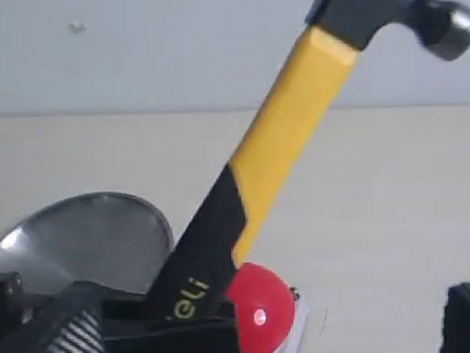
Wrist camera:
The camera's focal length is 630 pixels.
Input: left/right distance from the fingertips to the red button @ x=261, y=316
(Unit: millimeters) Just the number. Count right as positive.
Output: -3
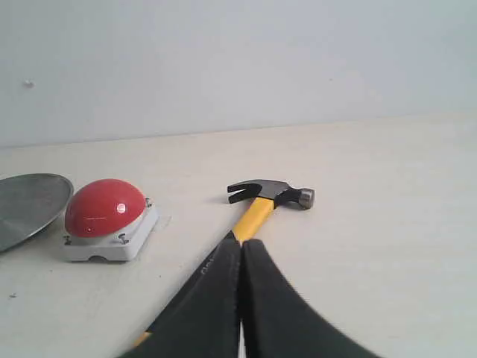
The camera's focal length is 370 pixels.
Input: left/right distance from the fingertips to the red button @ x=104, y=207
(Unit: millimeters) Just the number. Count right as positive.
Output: -146
